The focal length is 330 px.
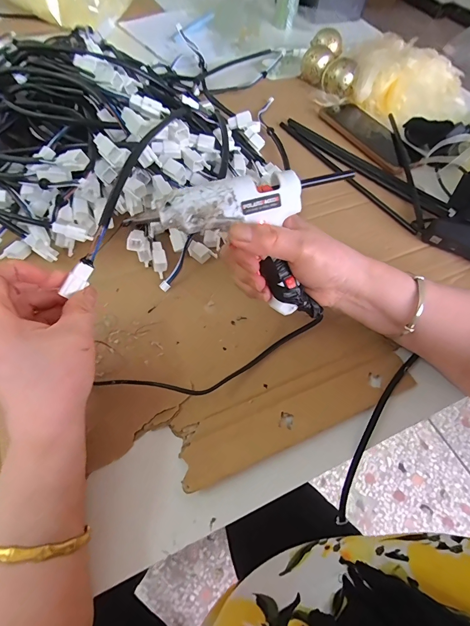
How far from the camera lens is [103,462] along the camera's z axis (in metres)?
0.26

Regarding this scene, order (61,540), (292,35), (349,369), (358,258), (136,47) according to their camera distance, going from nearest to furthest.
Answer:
1. (61,540)
2. (358,258)
3. (349,369)
4. (136,47)
5. (292,35)

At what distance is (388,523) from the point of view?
36.42 inches

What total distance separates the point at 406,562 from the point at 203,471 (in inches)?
5.75

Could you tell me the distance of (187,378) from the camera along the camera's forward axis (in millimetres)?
294

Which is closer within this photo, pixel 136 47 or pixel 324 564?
pixel 324 564

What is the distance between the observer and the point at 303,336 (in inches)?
12.47

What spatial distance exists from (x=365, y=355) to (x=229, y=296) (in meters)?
0.14

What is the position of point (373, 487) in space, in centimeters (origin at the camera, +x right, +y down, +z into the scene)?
(40.7, 51.5, 97.6)

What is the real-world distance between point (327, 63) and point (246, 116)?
0.838ft

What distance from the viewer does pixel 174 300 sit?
338 mm

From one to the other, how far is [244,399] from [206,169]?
248 millimetres

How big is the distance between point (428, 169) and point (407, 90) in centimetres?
16.3

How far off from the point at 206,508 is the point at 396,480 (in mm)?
956

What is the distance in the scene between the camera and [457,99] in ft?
1.96

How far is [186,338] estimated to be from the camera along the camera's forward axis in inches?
12.36

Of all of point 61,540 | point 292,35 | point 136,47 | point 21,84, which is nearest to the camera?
point 61,540

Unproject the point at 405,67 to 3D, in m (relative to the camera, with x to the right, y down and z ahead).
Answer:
(0.277, -0.397, 0.537)

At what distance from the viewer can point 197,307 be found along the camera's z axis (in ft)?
1.09

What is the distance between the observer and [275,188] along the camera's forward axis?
0.782 feet

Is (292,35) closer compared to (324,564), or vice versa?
(324,564)

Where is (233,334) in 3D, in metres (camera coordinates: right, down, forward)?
(-0.002, 0.020, 0.320)

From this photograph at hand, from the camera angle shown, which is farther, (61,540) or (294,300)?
(294,300)
